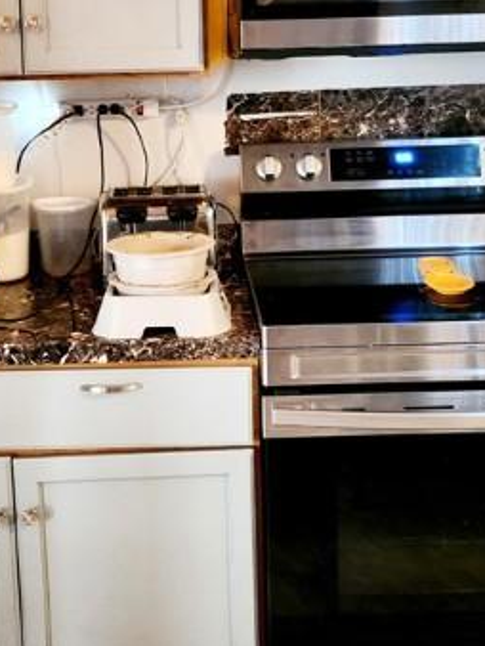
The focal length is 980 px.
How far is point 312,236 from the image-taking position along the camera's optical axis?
2.26 m

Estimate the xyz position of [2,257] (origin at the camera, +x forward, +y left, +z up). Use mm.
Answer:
(2211, 540, 150)

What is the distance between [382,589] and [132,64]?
45.4 inches

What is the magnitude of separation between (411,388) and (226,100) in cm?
90

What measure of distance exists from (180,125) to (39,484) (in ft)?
3.01

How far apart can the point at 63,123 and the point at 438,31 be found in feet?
3.05

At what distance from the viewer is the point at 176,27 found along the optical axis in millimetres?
2020

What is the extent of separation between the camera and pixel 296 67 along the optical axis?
232 cm

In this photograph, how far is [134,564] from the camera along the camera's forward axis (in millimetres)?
1966

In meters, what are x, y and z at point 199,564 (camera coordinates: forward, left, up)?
(1.97, 0.08, -0.45)

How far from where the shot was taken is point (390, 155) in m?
2.27

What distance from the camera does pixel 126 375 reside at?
1.87 meters

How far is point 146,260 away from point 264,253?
428 millimetres

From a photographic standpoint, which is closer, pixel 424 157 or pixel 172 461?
pixel 172 461

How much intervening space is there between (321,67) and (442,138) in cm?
33

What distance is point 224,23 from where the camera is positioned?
229 centimetres

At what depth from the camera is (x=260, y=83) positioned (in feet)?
7.63

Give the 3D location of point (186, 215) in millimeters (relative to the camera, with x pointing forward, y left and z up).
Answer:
(2114, 122, 234)

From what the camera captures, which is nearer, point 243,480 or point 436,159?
point 243,480

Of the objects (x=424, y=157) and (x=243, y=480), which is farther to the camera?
(x=424, y=157)

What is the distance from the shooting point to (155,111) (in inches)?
91.6
